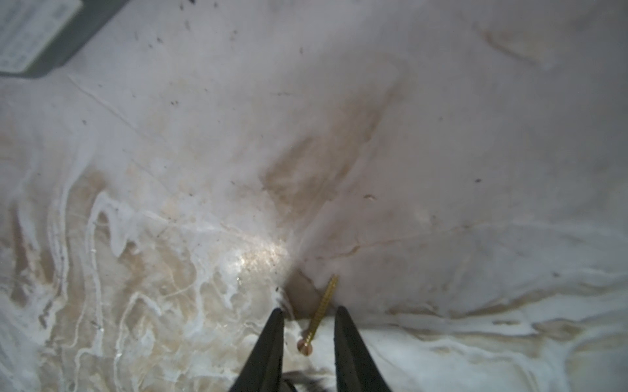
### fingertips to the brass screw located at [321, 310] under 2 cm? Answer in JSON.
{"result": true}

